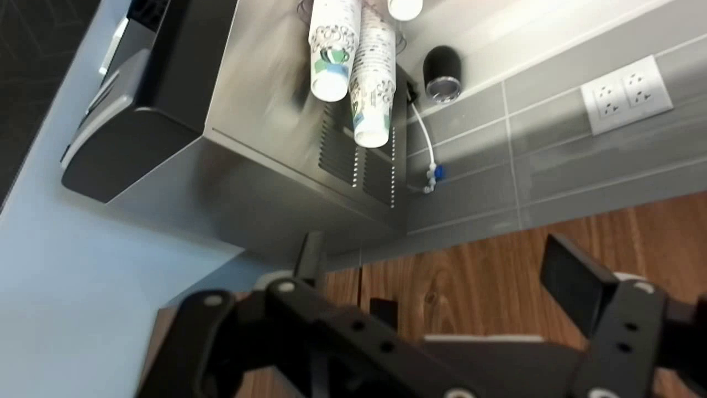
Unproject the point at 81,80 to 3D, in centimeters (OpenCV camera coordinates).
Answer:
(-60.3, -26.3, 89.0)

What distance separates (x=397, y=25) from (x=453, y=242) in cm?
45.3

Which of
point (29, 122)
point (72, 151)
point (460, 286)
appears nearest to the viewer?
point (460, 286)

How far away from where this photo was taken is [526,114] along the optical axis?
0.805 metres

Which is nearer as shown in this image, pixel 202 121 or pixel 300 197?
pixel 202 121

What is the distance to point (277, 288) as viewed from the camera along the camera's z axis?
11.3cm

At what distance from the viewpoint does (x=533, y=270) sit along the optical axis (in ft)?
1.116

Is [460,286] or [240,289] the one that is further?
[240,289]

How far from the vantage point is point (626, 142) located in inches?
25.68

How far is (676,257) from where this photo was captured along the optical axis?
0.291 meters

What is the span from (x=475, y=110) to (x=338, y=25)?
38.3 centimetres

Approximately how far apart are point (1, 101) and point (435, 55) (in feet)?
9.428

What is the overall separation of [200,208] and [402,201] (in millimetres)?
403

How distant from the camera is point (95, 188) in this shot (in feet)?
2.294

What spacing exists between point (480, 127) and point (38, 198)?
2.916 ft

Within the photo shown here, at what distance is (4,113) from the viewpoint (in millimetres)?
2600

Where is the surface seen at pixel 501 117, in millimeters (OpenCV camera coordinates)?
(302, -173, 841)

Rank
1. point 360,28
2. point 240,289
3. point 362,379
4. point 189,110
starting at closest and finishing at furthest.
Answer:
point 362,379 → point 189,110 → point 360,28 → point 240,289

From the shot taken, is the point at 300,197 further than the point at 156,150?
Yes

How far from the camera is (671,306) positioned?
11.3 cm

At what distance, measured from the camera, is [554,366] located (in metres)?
0.087

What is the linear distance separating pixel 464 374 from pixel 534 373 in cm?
1.7

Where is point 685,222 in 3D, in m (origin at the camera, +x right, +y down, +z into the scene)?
(0.240, 0.016, 0.296)
